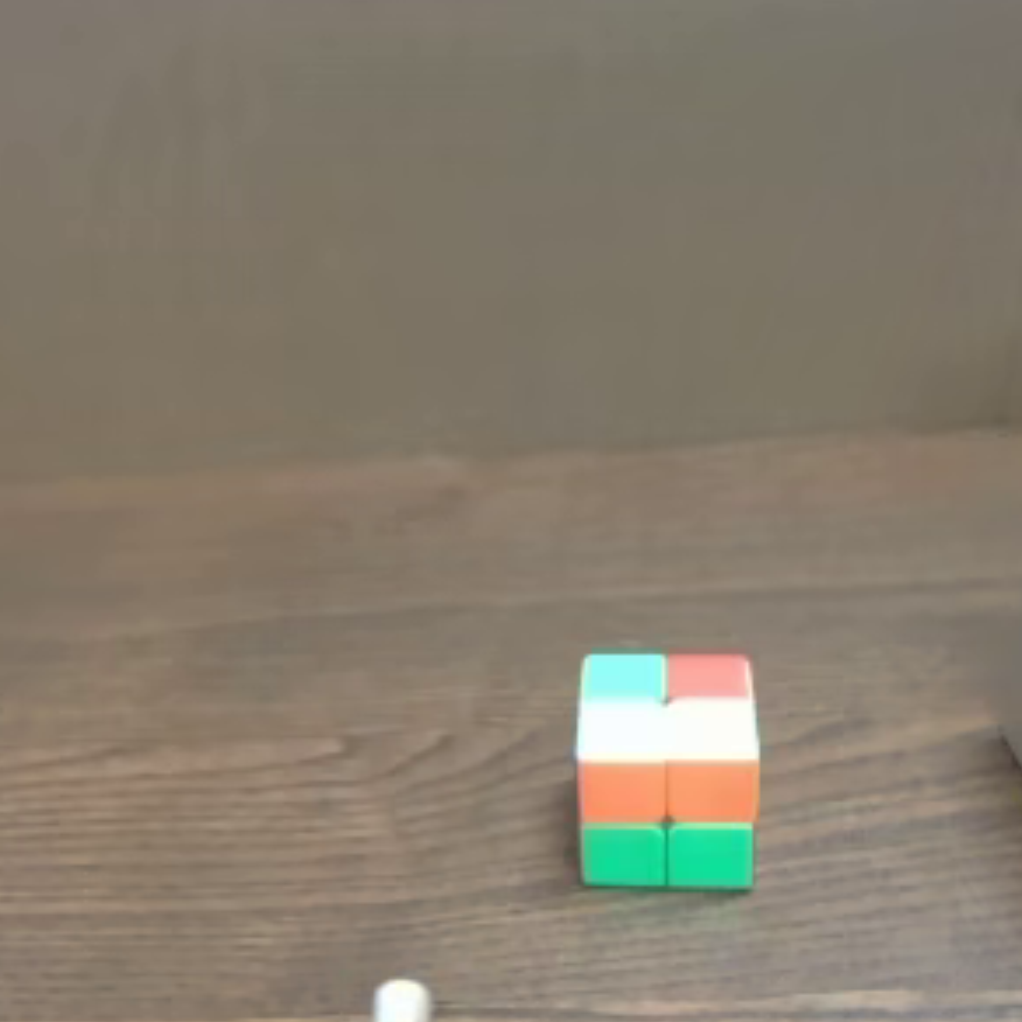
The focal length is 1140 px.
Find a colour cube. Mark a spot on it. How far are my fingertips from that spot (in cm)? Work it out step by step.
Where the fingertips would meet: pixel (502, 997), depth ≈ 9.5 cm
Colour cube: pixel (666, 708), depth ≈ 32.0 cm
Ahead = object depth − fingertip depth = 32.0 − 9.5 = 22.5 cm
Right of the fingertips ≈ 4.4 cm
Down from the fingertips ≈ -0.2 cm
Straight-line distance = √(ahead² + right² + down²) = √(22.5² + 4.4² + (-0.2)²) = 22.9 cm
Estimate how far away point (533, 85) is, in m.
0.514
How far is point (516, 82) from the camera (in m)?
0.513
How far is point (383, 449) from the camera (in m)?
0.607
